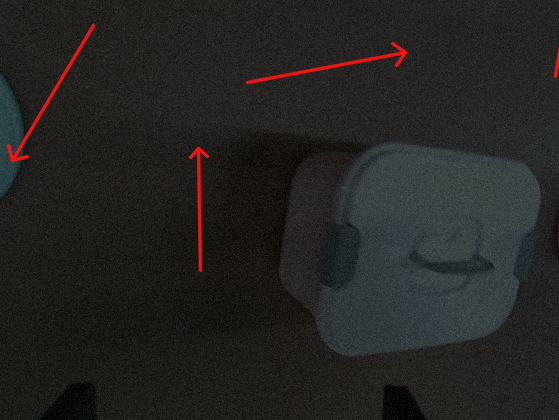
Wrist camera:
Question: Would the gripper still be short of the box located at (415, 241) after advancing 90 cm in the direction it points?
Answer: no

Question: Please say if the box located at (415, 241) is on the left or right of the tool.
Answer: right

